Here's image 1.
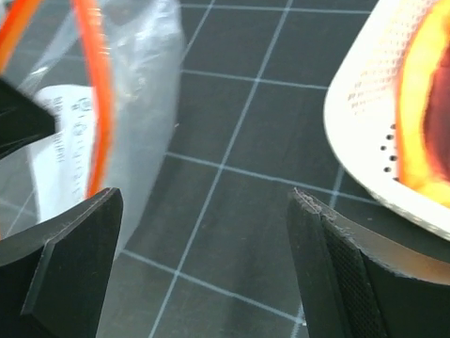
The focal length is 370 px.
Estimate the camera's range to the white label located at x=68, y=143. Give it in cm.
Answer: 26.1
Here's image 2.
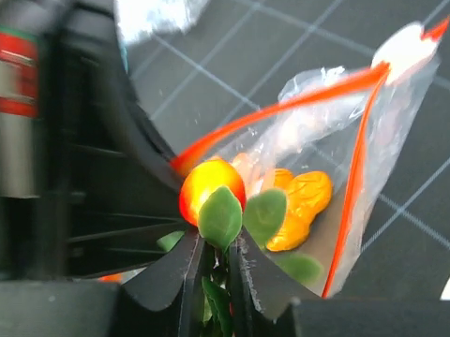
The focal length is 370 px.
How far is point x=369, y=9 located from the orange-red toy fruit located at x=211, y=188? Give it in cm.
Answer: 34.8
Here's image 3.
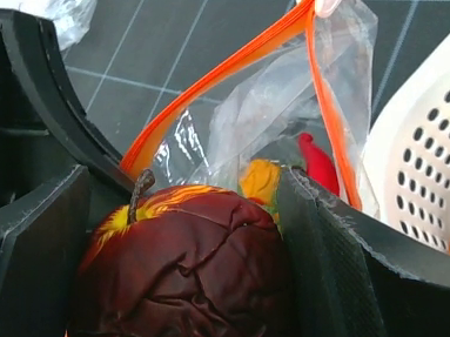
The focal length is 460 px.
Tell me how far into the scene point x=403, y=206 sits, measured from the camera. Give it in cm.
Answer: 22.0
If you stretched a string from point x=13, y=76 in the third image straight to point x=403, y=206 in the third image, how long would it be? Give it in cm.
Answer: 17.5
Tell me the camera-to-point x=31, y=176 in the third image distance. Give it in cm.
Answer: 14.7
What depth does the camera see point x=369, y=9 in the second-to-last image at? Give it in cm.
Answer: 38.3
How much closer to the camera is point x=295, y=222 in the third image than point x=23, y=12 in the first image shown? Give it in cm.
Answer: 5.4
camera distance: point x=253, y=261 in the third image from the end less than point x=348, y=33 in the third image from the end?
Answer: Yes
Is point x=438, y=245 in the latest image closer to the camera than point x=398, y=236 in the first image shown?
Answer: Yes
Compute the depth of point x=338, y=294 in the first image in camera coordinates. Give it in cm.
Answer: 9.8
